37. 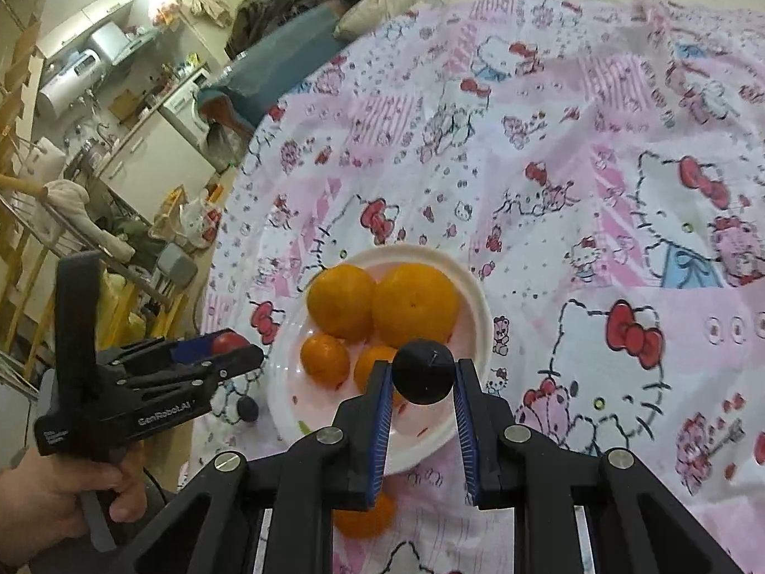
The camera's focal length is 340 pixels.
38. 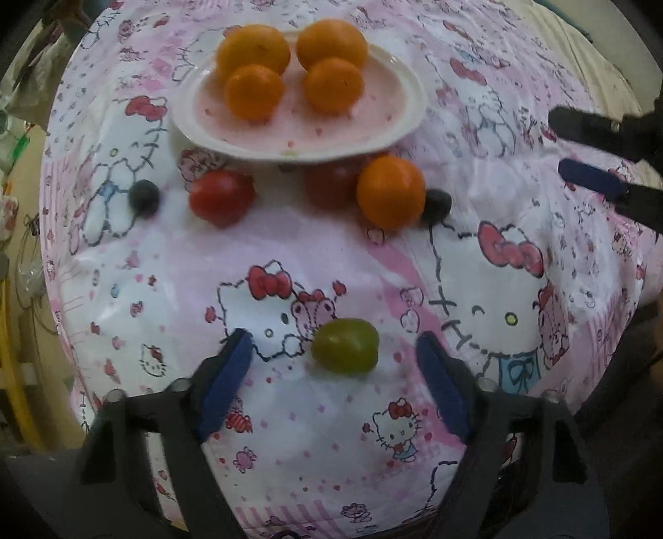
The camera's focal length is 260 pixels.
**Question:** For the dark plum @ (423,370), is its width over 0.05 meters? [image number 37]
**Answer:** No.

